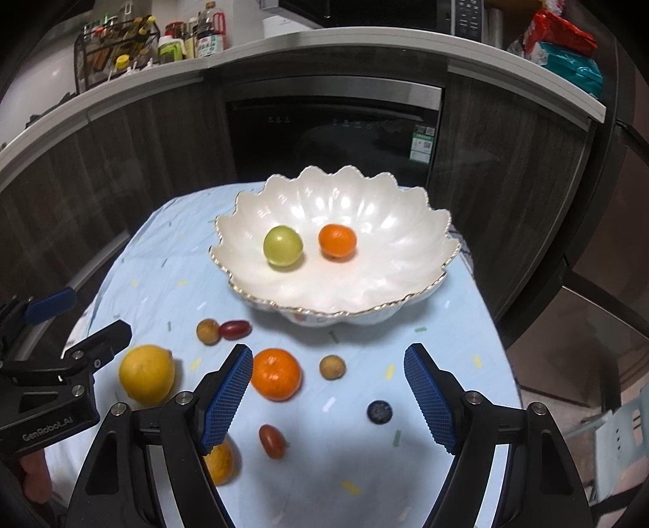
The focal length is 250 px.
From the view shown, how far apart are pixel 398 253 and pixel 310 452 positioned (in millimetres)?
254

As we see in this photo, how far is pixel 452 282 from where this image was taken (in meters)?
0.29

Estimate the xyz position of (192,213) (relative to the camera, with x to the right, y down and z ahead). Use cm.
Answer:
(-25.8, -12.6, 41.3)

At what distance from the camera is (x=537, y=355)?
0.48 m

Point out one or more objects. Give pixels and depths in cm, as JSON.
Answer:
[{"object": "blueberry", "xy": [379, 410], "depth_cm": 18.3}, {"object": "green apple", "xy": [282, 245], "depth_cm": 27.2}, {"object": "red grape tomato", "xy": [235, 329], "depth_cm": 23.8}, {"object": "small orange", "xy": [337, 241], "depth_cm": 29.0}, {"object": "longan", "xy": [332, 366], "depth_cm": 20.6}, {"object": "white scalloped bowl", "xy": [365, 284], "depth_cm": 28.6}]

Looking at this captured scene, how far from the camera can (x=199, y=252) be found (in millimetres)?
336

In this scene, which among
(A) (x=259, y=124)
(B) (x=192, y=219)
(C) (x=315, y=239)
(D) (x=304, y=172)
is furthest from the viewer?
(A) (x=259, y=124)

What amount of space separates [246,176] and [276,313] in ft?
2.06

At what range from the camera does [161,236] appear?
36.4 centimetres

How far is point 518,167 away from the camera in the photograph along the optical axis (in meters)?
0.36

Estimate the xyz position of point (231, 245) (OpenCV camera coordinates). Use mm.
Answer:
(-115, -40, 279)

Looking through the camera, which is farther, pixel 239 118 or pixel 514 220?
pixel 239 118

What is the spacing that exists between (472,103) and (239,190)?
1.629ft

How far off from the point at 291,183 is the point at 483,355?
34.8 cm

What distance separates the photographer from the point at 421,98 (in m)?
0.37

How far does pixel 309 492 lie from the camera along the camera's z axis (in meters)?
0.14

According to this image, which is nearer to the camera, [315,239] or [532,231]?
[315,239]

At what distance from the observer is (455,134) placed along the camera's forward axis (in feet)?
1.28
